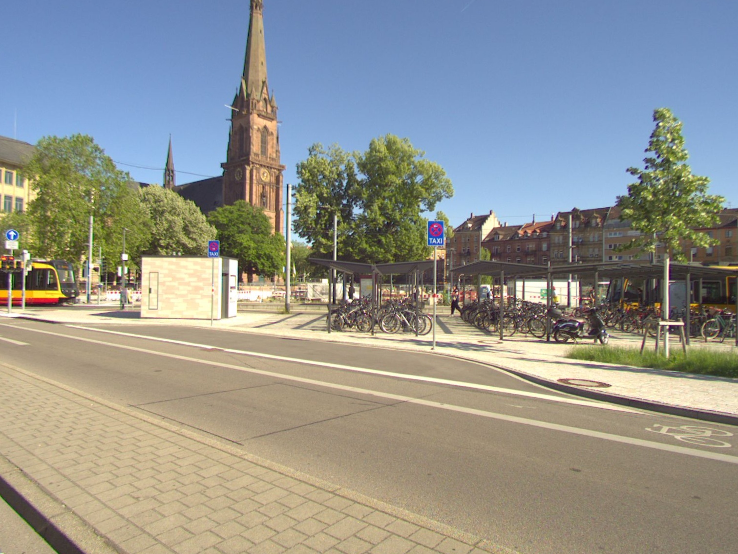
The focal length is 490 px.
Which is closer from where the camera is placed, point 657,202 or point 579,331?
point 657,202

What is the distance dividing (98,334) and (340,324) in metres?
8.20

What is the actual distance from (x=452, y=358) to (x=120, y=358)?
7.17 meters

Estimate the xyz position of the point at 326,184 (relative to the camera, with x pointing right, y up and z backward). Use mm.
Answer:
(-5950, 12730, -68253)

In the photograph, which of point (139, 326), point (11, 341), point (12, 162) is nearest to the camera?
point (11, 341)

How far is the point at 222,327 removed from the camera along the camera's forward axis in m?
18.9

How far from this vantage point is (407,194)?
60306mm

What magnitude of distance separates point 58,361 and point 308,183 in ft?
181

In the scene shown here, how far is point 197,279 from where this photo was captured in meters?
21.7

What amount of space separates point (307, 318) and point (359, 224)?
112ft

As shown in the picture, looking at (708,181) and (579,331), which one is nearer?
(708,181)

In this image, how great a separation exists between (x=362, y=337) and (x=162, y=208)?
6368 cm

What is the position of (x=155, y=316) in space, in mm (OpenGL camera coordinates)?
(-9831, -1765, -21837)

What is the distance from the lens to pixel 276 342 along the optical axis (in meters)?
13.9

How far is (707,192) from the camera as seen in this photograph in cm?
1117

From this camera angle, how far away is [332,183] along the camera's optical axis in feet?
215

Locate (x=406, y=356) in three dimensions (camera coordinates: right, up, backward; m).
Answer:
(0.85, -1.77, -11.25)

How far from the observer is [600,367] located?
1027 centimetres

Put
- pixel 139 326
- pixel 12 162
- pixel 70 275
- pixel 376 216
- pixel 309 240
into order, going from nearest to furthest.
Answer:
pixel 139 326
pixel 70 275
pixel 376 216
pixel 309 240
pixel 12 162

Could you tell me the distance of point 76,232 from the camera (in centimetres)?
5691

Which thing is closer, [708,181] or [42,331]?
[708,181]

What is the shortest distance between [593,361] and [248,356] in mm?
8065

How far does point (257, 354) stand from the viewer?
11417mm
